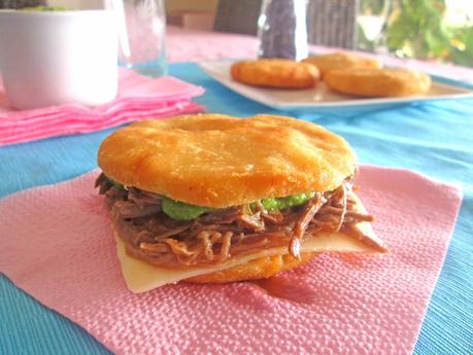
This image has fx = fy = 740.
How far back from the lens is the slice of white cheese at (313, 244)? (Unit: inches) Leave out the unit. 11.6
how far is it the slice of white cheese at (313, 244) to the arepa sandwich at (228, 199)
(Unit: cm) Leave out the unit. 5.0
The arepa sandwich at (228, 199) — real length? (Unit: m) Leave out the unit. 0.099
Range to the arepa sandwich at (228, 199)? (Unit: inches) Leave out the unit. 10.4
